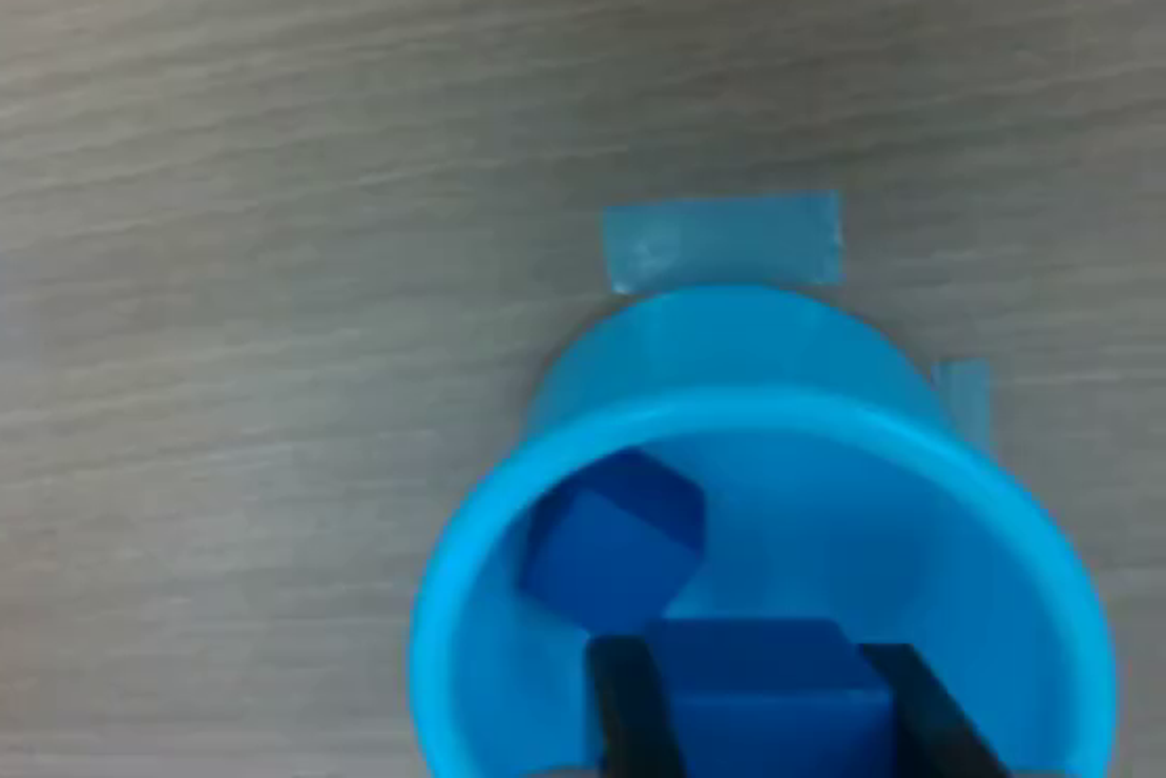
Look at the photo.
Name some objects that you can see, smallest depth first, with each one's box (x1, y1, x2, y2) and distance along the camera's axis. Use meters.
1. blue tape piece: [933, 360, 992, 450]; 0.244 m
2. blue tape piece: [603, 193, 842, 294]; 0.245 m
3. light blue cup: [410, 286, 1116, 778]; 0.250 m

